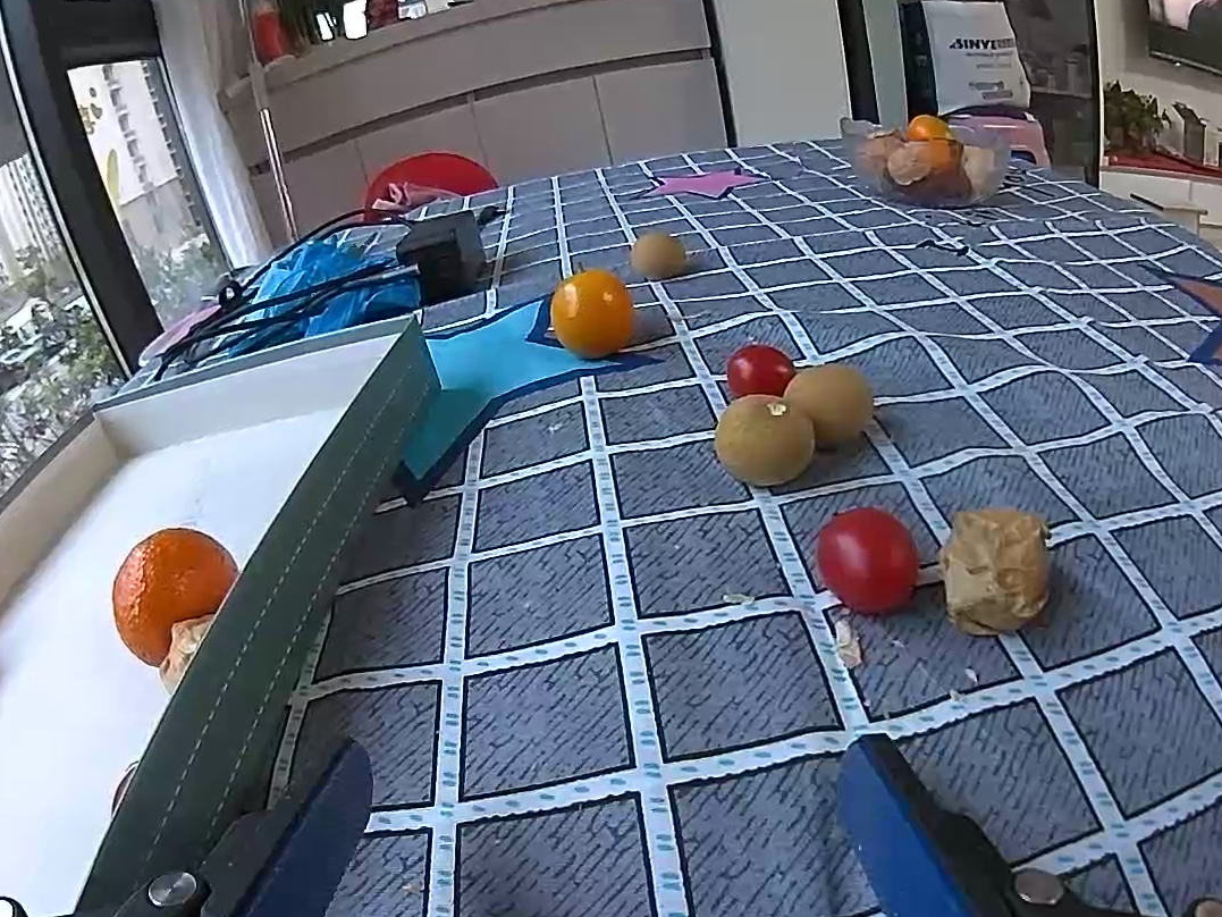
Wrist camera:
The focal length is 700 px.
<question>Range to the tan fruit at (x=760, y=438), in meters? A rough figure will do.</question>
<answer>0.18 m.</answer>
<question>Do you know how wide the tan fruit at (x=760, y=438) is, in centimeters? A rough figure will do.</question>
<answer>3 cm.</answer>
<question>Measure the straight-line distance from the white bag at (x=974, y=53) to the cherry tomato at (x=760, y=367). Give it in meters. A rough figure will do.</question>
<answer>1.77 m.</answer>
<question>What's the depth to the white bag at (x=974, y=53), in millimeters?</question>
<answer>1197 mm.</answer>
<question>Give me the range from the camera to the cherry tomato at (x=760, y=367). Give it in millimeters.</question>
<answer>216 mm.</answer>
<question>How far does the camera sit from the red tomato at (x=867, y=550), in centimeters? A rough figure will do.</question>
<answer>14 cm.</answer>
